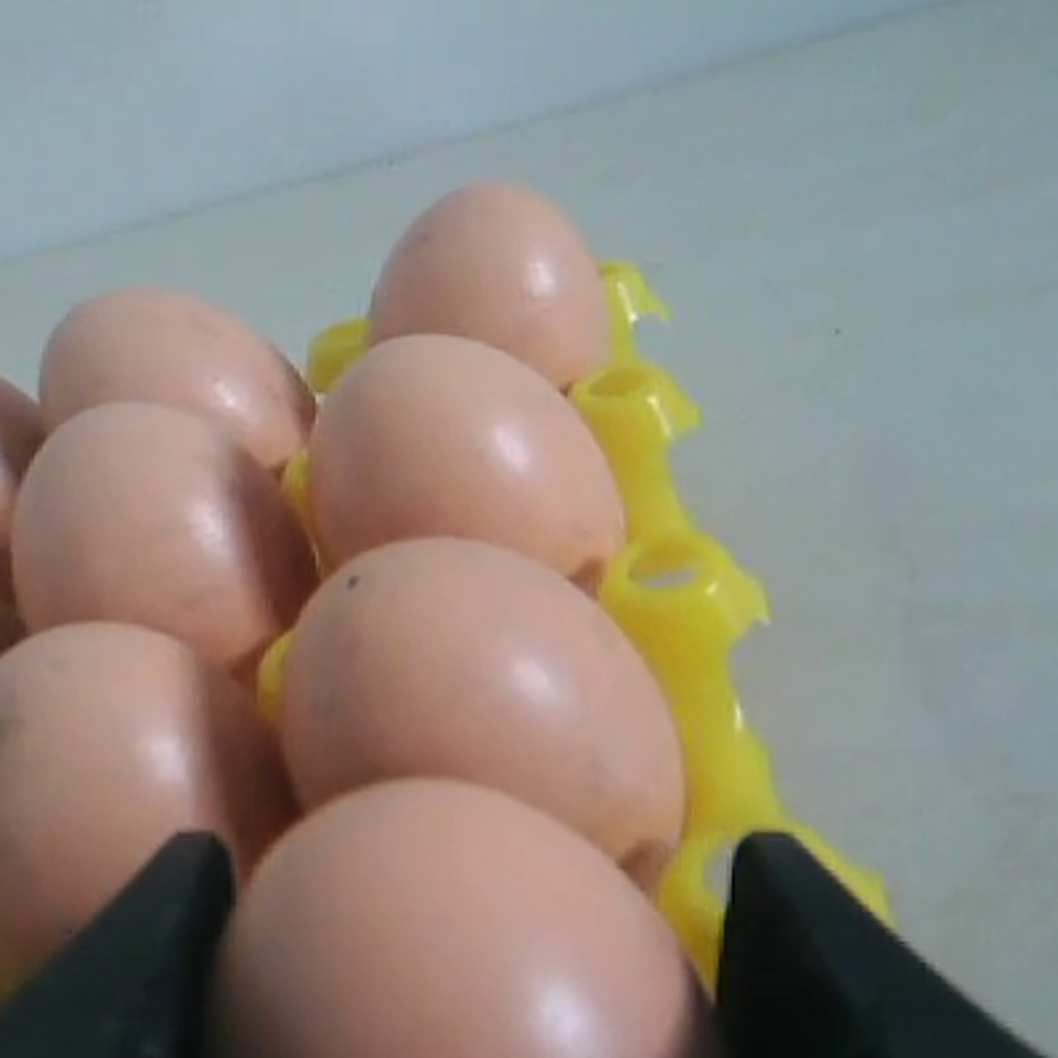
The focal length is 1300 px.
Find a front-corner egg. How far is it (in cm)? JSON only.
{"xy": [473, 1038], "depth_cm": 8.7}
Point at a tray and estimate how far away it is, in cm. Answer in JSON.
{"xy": [669, 568], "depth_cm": 15.9}
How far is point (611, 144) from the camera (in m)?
0.365
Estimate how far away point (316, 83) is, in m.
0.419
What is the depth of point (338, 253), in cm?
37.1
